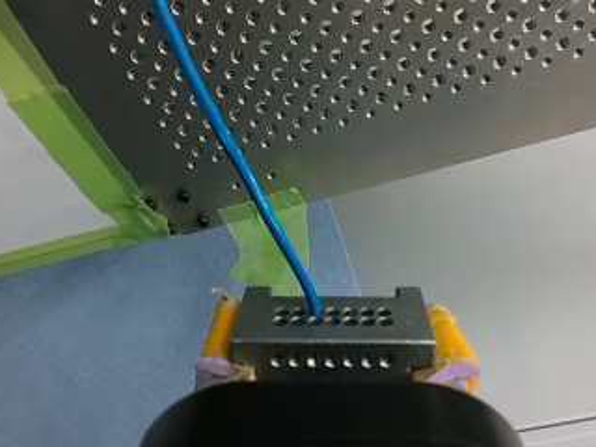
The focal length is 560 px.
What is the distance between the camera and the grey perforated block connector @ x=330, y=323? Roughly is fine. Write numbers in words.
One hundred sixteen millimetres
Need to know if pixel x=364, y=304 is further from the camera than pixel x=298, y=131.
No
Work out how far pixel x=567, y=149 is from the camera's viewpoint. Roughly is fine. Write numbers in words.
Seven hundred fifty-nine millimetres
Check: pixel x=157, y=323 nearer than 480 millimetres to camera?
No
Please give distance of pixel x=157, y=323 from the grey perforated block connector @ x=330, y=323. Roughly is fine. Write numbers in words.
Five hundred fifty-nine millimetres
